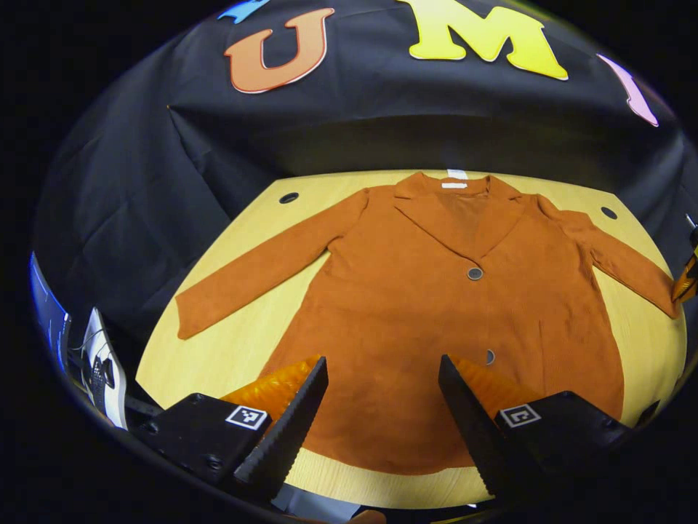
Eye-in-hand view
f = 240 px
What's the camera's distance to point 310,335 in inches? 10.7 inches from the camera.
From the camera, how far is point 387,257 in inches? Roughly 13.1 inches.
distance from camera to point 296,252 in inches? That's 15.5 inches.
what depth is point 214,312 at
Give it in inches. Depth: 13.4 inches.
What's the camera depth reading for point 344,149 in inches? Somewhere near 20.1 inches.
